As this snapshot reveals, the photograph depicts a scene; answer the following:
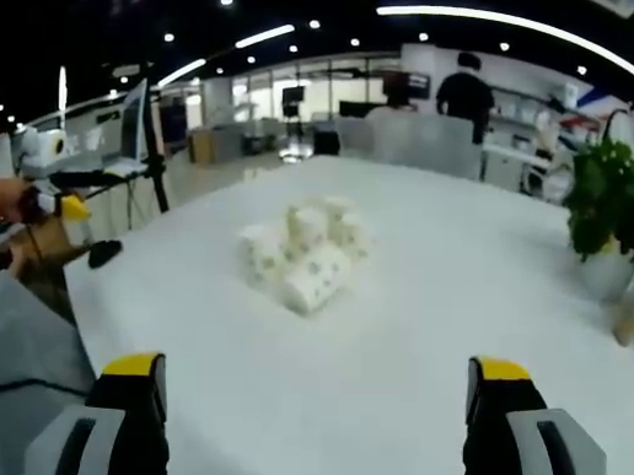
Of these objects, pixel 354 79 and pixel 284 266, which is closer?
pixel 284 266

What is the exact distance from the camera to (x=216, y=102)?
4993 millimetres

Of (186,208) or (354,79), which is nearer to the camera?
(186,208)

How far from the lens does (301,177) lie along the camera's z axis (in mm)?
907

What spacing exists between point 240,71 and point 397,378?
6279 mm

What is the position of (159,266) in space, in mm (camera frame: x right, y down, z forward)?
(-295, 53, 421)

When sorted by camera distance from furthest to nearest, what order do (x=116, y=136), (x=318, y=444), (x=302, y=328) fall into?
(x=116, y=136), (x=302, y=328), (x=318, y=444)

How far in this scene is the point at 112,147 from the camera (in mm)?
4219

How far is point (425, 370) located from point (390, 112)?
1.129 m

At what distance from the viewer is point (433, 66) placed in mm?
3728

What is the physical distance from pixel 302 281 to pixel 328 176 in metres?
0.664

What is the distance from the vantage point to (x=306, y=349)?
27.3cm

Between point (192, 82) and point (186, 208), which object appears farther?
point (192, 82)

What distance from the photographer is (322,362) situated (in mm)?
256

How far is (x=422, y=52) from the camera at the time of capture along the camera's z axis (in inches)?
146.31

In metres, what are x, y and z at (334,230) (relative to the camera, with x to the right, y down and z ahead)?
(0.027, -0.011, 0.389)

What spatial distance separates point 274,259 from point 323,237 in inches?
3.38

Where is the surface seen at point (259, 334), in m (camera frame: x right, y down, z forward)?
(-0.068, 0.116, 0.292)

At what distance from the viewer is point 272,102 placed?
17.014 ft

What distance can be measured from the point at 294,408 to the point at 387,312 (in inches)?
6.78

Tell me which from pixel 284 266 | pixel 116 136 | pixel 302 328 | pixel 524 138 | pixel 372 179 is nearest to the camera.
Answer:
pixel 302 328

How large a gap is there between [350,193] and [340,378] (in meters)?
0.575

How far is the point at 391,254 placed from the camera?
444mm
